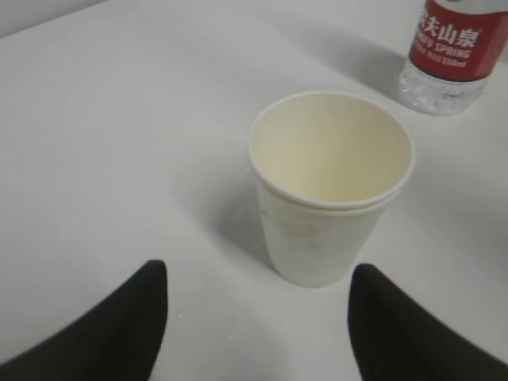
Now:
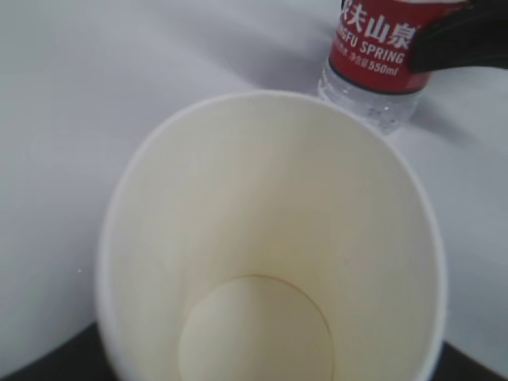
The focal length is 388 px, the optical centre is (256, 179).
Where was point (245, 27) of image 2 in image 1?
[341, 35]
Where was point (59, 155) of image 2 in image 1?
[210, 123]
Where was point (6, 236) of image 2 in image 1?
[184, 164]
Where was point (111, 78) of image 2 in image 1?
[241, 77]
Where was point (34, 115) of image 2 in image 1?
[196, 100]
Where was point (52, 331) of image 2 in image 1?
[209, 211]
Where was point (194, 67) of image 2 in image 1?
[298, 67]
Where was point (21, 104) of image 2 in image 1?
[189, 94]
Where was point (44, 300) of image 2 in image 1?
[204, 196]
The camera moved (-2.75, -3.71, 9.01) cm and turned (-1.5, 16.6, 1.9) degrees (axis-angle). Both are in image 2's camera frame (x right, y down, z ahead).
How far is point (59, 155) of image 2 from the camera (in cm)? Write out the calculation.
Match in image 1: (210, 123)
Lens distortion: small
Corrected for the turn = (210, 123) rotated by (1.5, -16.6, -1.9) degrees = (86, 111)
Parallax in y = 111 − 155 = -44 px
Pixels from centre = 111 − 179 = -68 px
Depth = (focal length × move down − pixels from centre × move ahead) ÷ parallax = (388 × (-3.71) − (-68) × 9.01) ÷ (-44) = (-1439.48 − (-612.68)) ÷ (-44) = -826.8 ÷ (-44) = 18.8 cm
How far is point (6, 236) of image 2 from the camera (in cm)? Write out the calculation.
Match in image 1: (184, 164)
Lens distortion: small
Corrected for the turn = (184, 164) rotated by (1.5, -16.6, -1.9) degrees = (56, 156)
Parallax in y = 156 − 236 = -80 px
Pixels from centre = 156 − 179 = -23 px
Depth = (focal length × move down − pixels from centre × move ahead) ÷ parallax = (388 × (-3.71) − (-23) × 9.01) ÷ (-80) = (-1439.48 − (-207.23)) ÷ (-80) = -1232.25 ÷ (-80) = 15.4 cm
